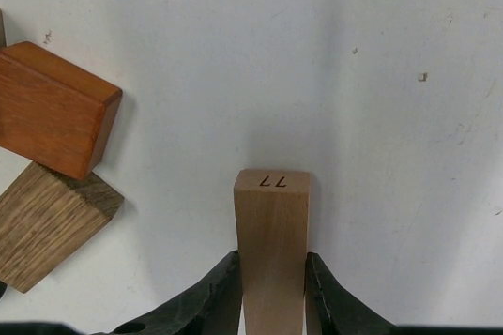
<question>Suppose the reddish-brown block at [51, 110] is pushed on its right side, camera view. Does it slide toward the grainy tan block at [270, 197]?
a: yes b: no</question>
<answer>b</answer>
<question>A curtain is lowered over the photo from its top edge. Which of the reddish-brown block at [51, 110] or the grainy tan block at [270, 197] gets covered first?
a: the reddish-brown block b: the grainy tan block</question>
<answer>a</answer>
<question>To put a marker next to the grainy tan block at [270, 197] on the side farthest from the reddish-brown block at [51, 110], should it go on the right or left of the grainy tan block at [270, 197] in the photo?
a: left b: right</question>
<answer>b</answer>
